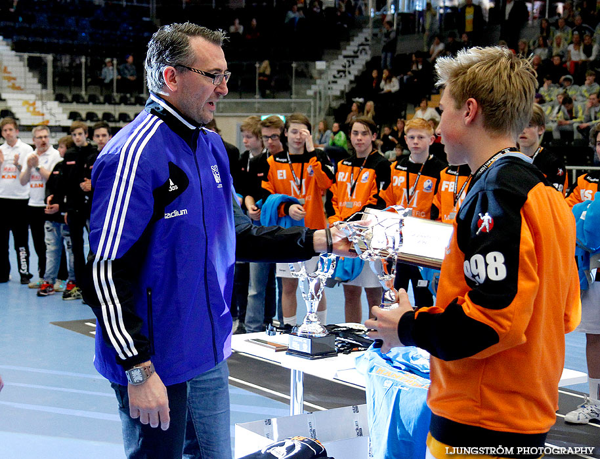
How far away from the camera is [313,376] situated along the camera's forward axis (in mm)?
4766

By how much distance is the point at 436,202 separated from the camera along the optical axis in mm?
5363

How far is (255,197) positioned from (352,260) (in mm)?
1315

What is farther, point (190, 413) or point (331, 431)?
point (331, 431)

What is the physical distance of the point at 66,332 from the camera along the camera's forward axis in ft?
19.1

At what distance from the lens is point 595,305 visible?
3799mm

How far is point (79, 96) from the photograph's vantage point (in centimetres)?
1588

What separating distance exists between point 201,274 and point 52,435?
218 centimetres

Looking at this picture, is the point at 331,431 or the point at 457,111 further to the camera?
the point at 331,431

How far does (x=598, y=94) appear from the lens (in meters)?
11.0

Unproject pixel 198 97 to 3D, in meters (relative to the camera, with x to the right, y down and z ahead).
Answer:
(-0.30, -0.39, 1.98)

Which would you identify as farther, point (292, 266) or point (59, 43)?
point (59, 43)

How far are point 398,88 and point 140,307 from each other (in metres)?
14.1

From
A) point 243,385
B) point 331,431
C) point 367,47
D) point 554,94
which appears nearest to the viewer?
point 331,431

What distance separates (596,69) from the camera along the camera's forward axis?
11969 mm

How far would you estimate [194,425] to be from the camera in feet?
6.77

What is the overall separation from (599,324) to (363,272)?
1.89 metres

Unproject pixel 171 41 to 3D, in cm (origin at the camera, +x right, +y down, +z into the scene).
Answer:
(-38, -55, 196)

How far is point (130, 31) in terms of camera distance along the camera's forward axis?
19344mm

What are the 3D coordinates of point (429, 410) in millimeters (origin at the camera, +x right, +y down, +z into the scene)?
(474, 663, 2451)

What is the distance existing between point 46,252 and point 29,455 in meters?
4.41

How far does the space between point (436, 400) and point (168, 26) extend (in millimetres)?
1314

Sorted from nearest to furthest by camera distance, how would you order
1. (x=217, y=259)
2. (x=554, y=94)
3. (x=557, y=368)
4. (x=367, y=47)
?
(x=557, y=368) < (x=217, y=259) < (x=554, y=94) < (x=367, y=47)
